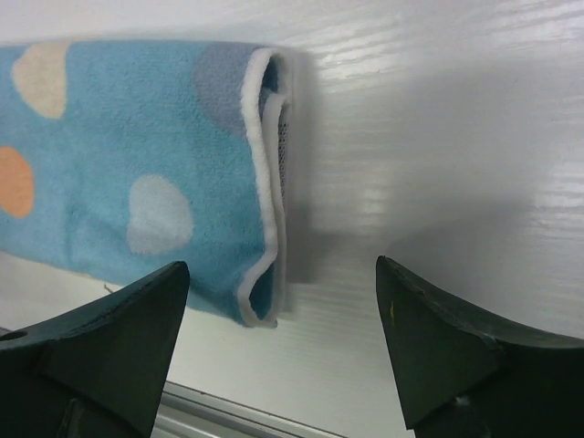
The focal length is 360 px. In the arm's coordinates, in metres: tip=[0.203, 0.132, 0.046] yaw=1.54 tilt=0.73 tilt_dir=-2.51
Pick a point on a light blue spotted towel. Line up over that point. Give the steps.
Light blue spotted towel: at (142, 146)
Where the gripper would land: (306, 248)
Error right in the image ≈ -0.075 m
Error up in the image ≈ 0.046 m
Image right, in the arm's axes = (cos(yaw), sin(yaw)) = (cos(1.54), sin(1.54)) = (0.031, 1.000)
Image up, in the arm's axes = (-sin(yaw), cos(yaw)) = (-1.000, 0.031)
Move = error right × image right + error up × image up = -0.075 × (0.031, 1.000) + 0.046 × (-1.000, 0.031) = (-0.048, -0.074) m
Goal = tip + move = (0.203, 0.132) + (-0.048, -0.074) = (0.155, 0.058) m
Length of the move = √((-0.048)² + (-0.074)²) = 0.088 m
Lined up before moving (within 0.02 m)? 0.088 ≥ 0.02, so no
